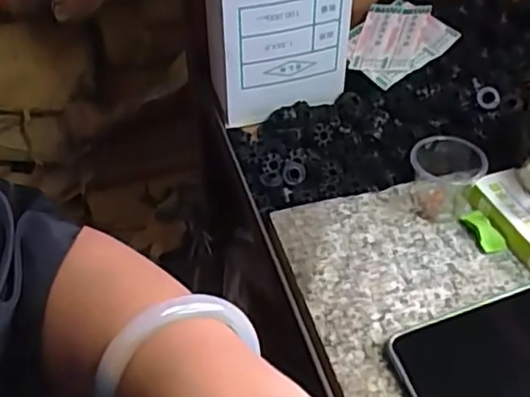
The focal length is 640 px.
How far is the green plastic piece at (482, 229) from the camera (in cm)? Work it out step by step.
Opposite edges: (468, 211), (499, 253)
True size: about 3.6 cm
Size in the image = sqrt((499 - 468)^2 + (253 - 211)^2) = 52 px
Depth = focal length * true size / size in the image = 640 * 3.6 / 52 = 44.3 cm
